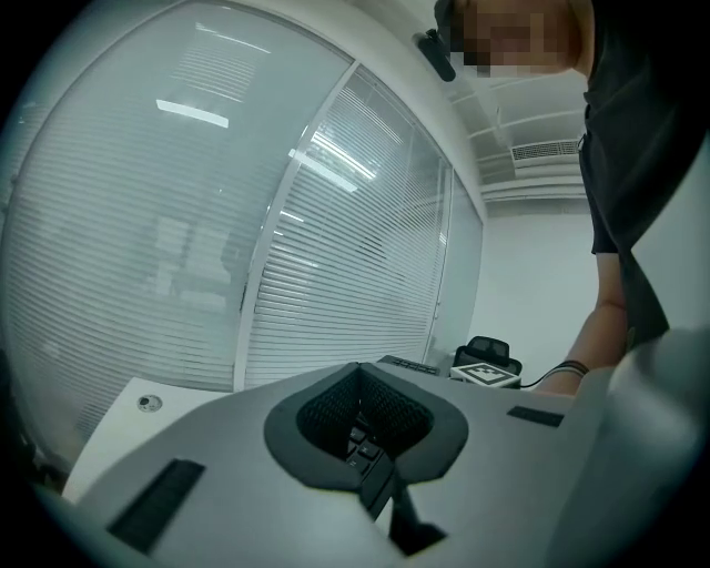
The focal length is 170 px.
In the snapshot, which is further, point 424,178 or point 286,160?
point 424,178

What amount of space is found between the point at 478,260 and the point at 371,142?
1.673 meters

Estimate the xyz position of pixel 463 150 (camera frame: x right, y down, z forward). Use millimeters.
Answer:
(1079, -1348, 1246)

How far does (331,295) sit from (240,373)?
376mm

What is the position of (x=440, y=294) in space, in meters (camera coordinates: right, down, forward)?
(0.574, 0.072, 1.058)

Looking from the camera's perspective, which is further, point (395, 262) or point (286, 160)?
point (395, 262)

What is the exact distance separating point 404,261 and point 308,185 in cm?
53.8

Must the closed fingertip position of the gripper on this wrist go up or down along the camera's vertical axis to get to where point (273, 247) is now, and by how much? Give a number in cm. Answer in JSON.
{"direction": "up", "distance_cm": 15.6}

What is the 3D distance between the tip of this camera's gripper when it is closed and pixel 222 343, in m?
0.475

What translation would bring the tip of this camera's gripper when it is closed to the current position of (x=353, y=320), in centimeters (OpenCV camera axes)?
(-1.8, 8.8, 53.3)

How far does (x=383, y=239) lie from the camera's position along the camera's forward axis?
69.7cm

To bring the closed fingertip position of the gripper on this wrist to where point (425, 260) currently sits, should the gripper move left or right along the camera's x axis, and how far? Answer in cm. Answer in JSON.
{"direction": "right", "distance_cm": 39.0}

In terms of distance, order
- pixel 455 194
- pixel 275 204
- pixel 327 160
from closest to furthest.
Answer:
1. pixel 275 204
2. pixel 327 160
3. pixel 455 194

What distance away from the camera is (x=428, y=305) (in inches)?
38.69

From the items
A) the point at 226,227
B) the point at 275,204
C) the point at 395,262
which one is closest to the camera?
the point at 226,227

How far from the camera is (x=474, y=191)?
1.426 meters

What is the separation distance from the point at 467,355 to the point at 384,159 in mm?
1348

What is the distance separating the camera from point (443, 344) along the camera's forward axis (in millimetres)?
1196

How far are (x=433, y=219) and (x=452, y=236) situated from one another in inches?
11.39

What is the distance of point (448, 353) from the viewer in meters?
1.313

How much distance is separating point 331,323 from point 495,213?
7.961 feet

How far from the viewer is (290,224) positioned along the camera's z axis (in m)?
0.465

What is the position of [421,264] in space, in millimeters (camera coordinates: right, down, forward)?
(360, -107, 888)

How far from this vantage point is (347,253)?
59.8 cm

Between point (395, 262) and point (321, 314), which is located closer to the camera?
point (321, 314)

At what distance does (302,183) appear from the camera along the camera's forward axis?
0.468 meters

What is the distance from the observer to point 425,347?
40.24 inches
